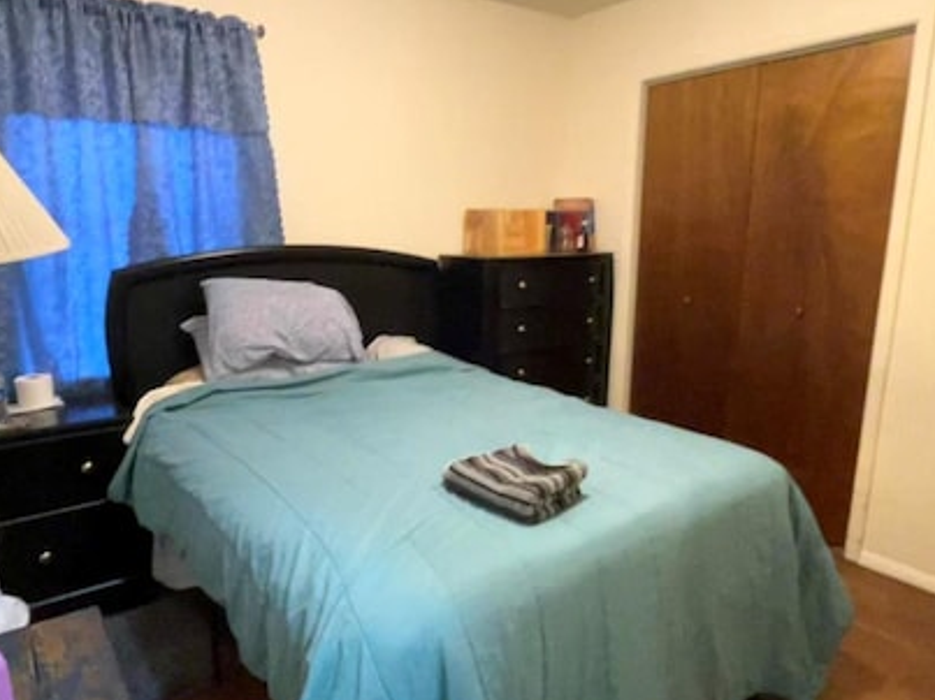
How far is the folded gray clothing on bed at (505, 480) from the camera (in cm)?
142.3
